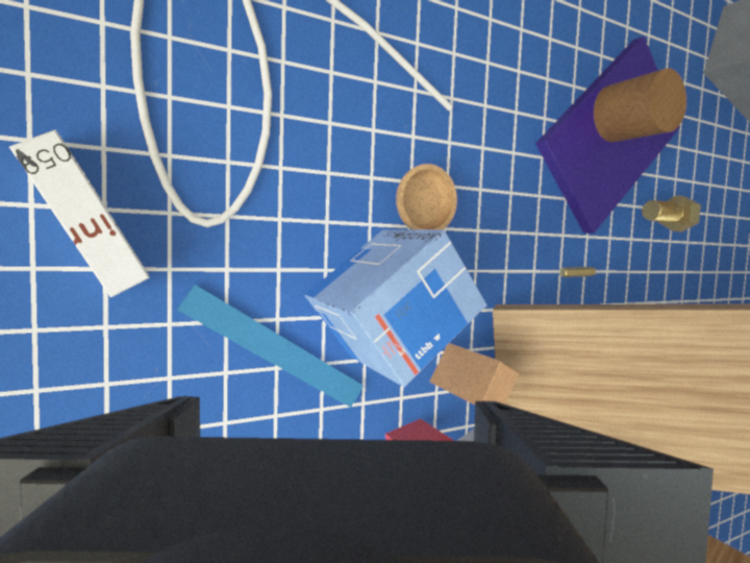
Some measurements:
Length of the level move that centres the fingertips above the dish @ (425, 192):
6.3 in
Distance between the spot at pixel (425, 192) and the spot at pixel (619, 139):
7.8 in
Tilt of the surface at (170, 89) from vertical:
90°
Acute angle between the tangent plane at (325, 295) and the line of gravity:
0°
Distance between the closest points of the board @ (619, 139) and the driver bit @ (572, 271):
1.2 in
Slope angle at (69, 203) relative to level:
0°
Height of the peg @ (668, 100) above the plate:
2.0 in
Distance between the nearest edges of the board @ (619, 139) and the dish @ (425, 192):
4.0 in
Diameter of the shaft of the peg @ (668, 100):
1.9 in
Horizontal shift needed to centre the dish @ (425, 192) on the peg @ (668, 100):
8.4 in
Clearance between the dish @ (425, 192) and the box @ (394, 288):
0.5 in
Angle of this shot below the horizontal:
62°
